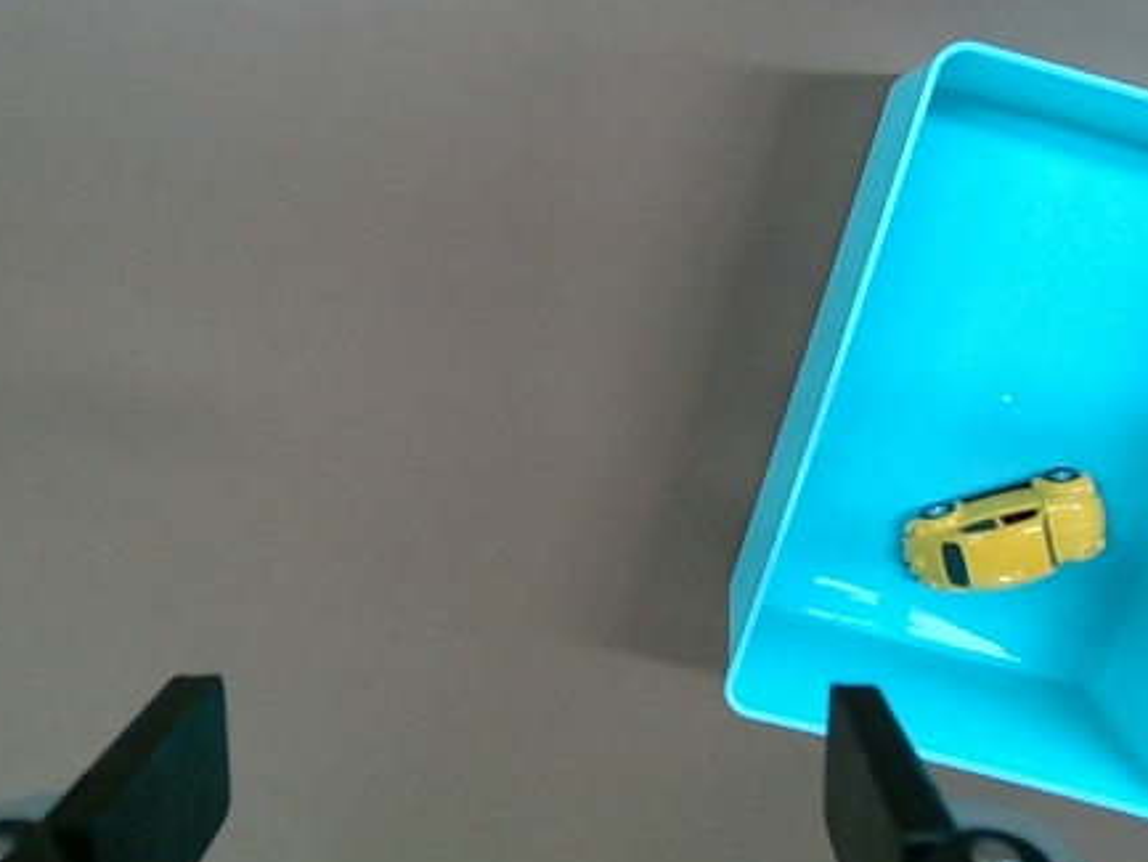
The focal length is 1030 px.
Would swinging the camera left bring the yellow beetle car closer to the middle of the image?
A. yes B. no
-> B
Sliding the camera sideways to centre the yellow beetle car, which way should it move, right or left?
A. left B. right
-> B
